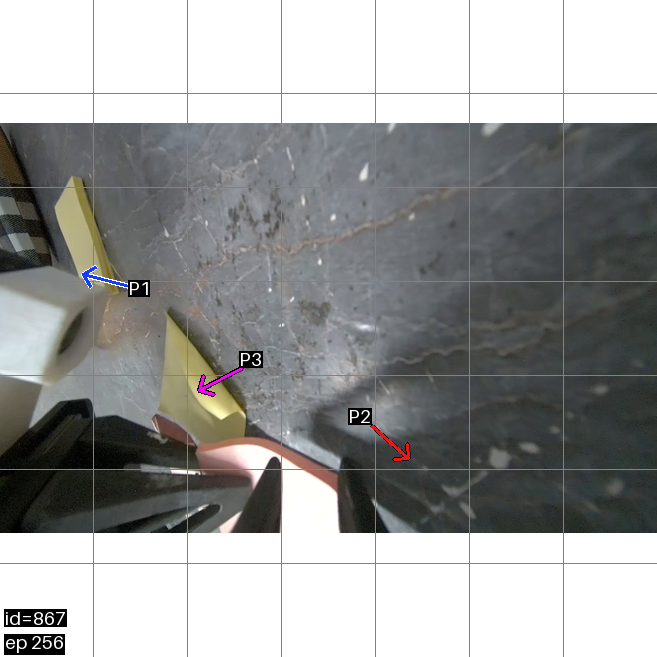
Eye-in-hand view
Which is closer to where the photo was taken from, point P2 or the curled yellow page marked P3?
point P2

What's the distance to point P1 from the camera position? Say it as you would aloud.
twenty centimetres

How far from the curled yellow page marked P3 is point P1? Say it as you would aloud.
seventeen centimetres

